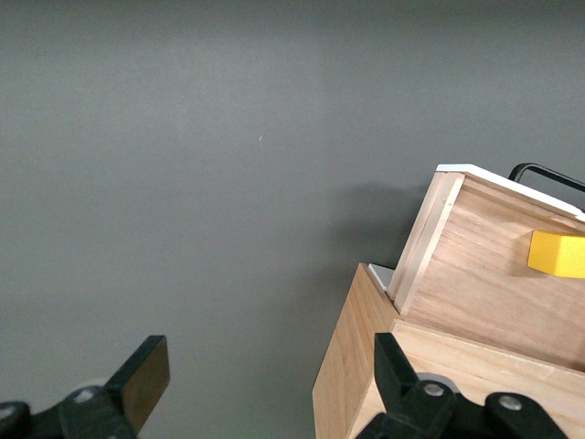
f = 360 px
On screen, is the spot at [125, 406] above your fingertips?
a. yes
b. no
b
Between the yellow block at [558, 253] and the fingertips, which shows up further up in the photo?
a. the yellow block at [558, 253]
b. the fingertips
a
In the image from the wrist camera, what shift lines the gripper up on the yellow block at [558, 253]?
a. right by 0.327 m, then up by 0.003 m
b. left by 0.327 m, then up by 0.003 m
a
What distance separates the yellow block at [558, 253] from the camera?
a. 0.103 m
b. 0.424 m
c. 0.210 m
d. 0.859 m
b
